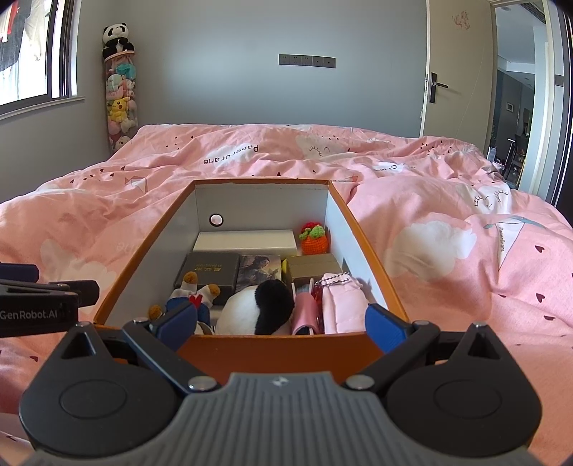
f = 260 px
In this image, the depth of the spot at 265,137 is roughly 815 millimetres.
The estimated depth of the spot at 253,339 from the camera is 130 millimetres.
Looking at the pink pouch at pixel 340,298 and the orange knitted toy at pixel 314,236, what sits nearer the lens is the pink pouch.
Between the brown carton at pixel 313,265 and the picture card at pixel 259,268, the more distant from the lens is the picture card.
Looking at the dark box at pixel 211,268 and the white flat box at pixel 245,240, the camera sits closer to the dark box.
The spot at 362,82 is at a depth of 1761 millimetres.
